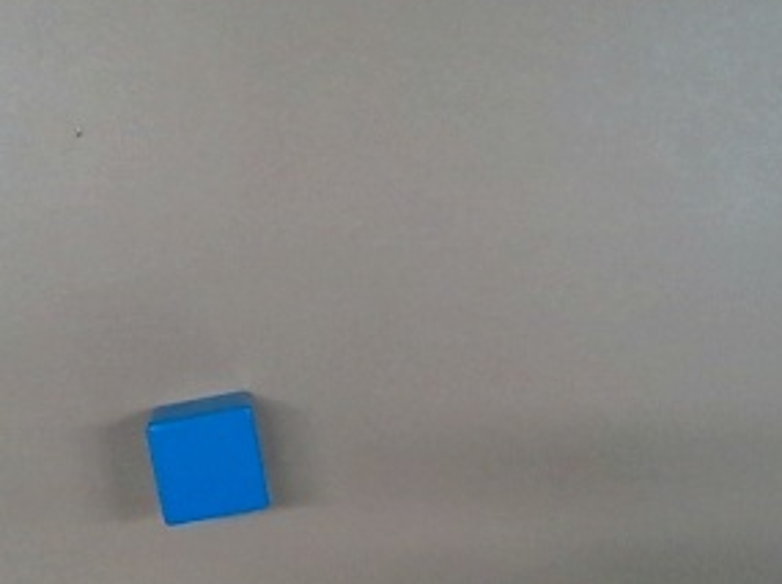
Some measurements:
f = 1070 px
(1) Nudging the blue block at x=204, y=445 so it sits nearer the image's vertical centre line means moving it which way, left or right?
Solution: right
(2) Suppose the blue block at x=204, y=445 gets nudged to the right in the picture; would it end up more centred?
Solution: yes
